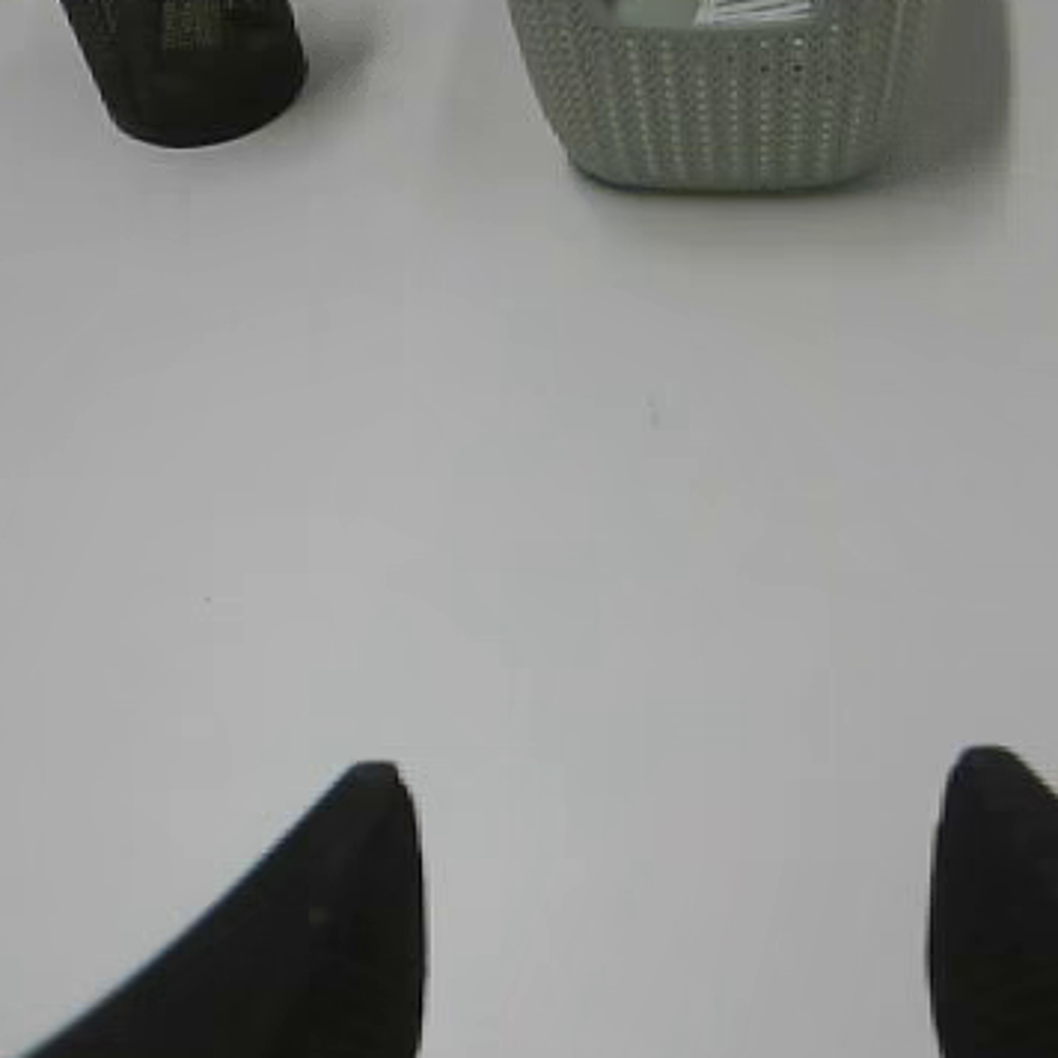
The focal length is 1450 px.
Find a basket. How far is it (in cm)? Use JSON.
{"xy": [661, 102], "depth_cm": 48.4}
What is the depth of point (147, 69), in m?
0.533
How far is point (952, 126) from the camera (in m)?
0.538
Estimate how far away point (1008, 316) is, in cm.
47.8
